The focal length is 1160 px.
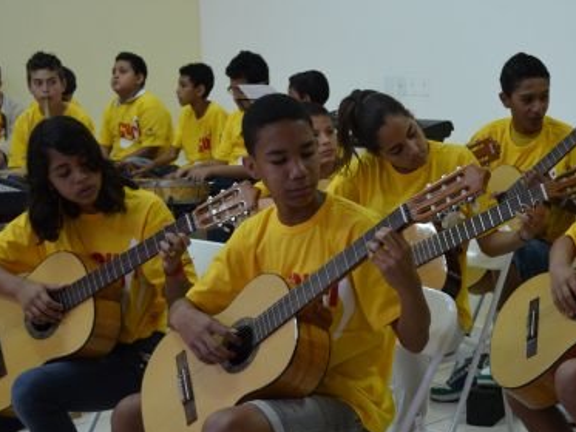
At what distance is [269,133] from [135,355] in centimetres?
75

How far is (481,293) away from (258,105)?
1.67 meters

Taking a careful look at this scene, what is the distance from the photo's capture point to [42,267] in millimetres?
2997

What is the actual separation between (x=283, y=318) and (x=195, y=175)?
9.44 feet

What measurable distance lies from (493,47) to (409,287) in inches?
174

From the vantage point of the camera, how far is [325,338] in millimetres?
2364

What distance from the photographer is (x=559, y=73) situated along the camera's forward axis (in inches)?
239

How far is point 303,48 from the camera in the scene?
7.81 metres

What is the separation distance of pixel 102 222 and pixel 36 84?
3203 mm

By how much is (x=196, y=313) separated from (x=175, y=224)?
1.08ft

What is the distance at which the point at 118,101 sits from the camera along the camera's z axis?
6.90 metres

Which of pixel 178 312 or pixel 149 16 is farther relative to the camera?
pixel 149 16

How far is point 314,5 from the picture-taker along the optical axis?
772 centimetres

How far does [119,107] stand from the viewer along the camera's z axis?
6.83 metres

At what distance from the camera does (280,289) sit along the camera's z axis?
2.42m

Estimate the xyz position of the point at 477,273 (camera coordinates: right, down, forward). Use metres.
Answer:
(0.62, 0.19, 3.74)

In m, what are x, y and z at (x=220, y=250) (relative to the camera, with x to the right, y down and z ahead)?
(-0.16, 0.08, 2.81)

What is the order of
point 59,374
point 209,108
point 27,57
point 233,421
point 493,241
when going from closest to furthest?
point 233,421
point 59,374
point 493,241
point 209,108
point 27,57

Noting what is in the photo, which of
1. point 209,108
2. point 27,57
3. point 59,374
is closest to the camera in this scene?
point 59,374

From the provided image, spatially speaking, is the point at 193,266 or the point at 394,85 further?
the point at 394,85

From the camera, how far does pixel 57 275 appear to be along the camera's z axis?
2.95 metres

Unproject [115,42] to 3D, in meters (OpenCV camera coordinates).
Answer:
(-1.27, -1.28, 8.68)

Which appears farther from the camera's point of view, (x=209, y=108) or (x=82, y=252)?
(x=209, y=108)
